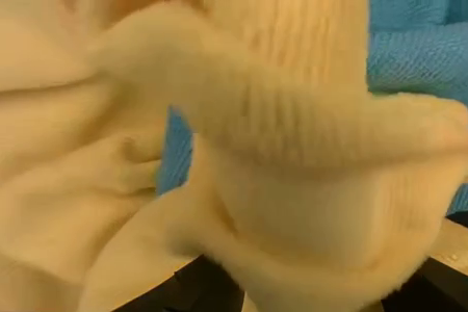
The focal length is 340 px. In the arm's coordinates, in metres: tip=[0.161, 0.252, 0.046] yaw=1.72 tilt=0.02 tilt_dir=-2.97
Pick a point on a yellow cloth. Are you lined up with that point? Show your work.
Yellow cloth: at (76, 138)
Spot straight below the gripper: (315, 247)
Offset right in the image ≈ -0.079 m
Offset up in the image ≈ 0.033 m
Image right, in the arm's axes = (cos(yaw), sin(yaw)) = (cos(1.72), sin(1.72)) = (-0.149, 0.989)
Image up, in the arm's axes = (-sin(yaw), cos(yaw)) = (-0.989, -0.149)
Move = offset right * image right + offset up * image up = -0.079 * (-0.149, 0.989) + 0.033 * (-0.989, -0.149) = (-0.021, -0.083) m
New position = tip + move = (0.161, 0.252) + (-0.021, -0.083) = (0.140, 0.169) m
Distance to move = sqrt((-0.021)^2 + (-0.083)^2) = 0.086 m
Lined up (within 0.02 m)? 0.086 >= 0.02, so no
